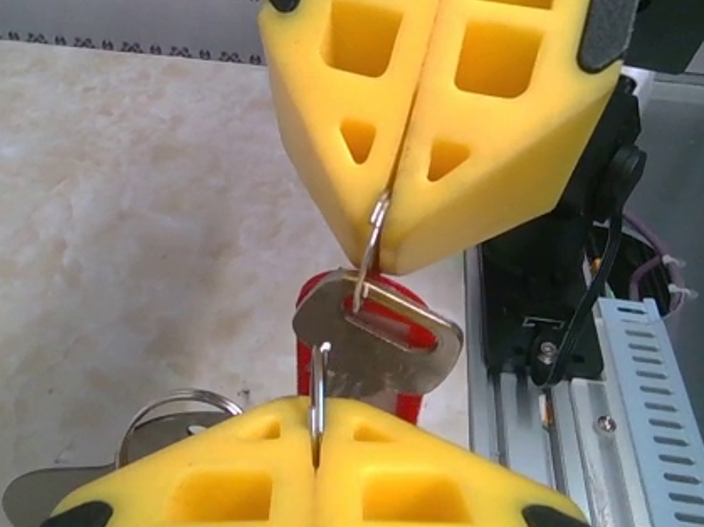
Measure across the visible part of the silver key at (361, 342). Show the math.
True span ≈ 2.5 cm
Edge pixels: (297, 309), (439, 382)
Span in the image = √((439 - 297)² + (382 - 309)²) = 160 px
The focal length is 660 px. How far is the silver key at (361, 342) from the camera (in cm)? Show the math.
Distance from the camera = focal length × true span / span in the image = 660 × 2.5 / 160 = 10.3 cm
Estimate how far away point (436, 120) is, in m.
0.088
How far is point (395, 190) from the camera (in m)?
0.087
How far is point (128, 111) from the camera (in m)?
0.610
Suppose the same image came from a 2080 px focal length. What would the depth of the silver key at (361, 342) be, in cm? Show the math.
Distance from the camera = focal length × true span / span in the image = 2080 × 2.5 / 160 = 32.5 cm
